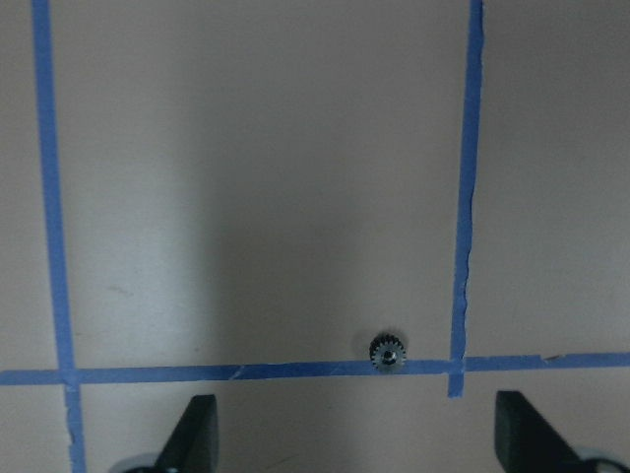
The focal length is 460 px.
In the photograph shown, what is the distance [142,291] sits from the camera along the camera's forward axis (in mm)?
272

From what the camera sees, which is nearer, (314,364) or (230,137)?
(230,137)

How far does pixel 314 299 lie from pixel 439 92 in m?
0.140

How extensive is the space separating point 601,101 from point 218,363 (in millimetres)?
274

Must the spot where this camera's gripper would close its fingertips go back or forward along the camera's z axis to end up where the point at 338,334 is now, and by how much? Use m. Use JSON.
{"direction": "forward", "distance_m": 0.119}

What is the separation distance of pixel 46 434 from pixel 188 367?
0.331 ft

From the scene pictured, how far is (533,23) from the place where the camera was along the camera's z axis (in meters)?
0.253

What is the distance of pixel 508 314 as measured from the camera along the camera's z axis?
11.05 inches

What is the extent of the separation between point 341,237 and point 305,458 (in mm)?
145

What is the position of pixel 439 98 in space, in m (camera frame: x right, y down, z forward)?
(0.069, -0.079, 0.258)

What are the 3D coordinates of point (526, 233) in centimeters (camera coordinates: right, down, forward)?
(12.4, -0.3, 27.3)

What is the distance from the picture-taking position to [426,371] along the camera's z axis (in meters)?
0.285

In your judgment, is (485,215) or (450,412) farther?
(450,412)

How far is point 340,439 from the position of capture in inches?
11.46

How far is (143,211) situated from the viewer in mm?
264

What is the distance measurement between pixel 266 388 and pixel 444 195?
0.160 metres

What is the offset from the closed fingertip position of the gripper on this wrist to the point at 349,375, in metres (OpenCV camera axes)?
(0.008, 0.028, 0.123)

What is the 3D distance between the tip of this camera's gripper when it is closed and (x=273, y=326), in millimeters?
124

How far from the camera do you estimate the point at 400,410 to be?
0.949 ft

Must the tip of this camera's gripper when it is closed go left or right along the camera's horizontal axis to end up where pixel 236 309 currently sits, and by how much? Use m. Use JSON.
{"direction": "left", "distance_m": 0.061}

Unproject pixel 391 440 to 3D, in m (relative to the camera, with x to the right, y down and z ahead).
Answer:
(0.047, 0.130, 0.293)

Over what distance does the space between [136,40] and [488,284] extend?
24.5 centimetres

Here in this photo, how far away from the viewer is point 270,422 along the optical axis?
288 mm

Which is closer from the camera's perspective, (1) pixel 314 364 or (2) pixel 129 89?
(2) pixel 129 89

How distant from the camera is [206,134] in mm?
258
